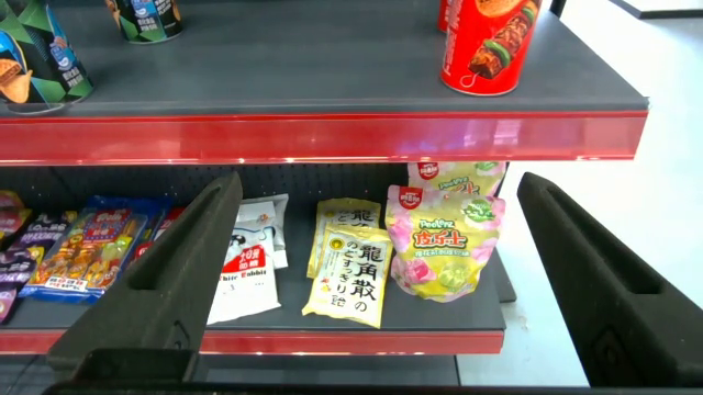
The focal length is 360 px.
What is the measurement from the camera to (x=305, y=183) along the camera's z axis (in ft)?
2.58

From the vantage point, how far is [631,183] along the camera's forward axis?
1552 mm

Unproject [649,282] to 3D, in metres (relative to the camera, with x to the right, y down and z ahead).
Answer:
(0.069, 0.019, 0.082)

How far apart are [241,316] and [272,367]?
1.219ft

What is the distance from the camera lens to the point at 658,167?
1626 millimetres

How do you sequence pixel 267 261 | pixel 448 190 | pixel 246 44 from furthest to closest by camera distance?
pixel 267 261, pixel 448 190, pixel 246 44

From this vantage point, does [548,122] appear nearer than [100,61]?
Yes

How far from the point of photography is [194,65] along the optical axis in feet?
1.18

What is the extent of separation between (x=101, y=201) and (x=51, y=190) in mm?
125

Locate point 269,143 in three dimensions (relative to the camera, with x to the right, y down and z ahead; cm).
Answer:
(-6.2, -4.4, 29.1)

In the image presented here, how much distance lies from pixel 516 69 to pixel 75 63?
36.2 centimetres

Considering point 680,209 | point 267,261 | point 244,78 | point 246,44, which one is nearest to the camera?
point 244,78

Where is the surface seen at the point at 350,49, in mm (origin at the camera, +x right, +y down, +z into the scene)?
(4, -155, 377)

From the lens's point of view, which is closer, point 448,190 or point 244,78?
point 244,78

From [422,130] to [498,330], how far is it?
48.7cm

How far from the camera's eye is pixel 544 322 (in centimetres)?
109.7

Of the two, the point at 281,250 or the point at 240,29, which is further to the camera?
the point at 281,250

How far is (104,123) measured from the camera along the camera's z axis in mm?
292

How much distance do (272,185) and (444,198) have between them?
0.39 meters

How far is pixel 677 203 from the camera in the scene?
146.5 centimetres

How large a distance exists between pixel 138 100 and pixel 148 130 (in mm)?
37

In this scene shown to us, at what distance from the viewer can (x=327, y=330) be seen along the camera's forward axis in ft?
2.01

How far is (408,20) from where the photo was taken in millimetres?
446
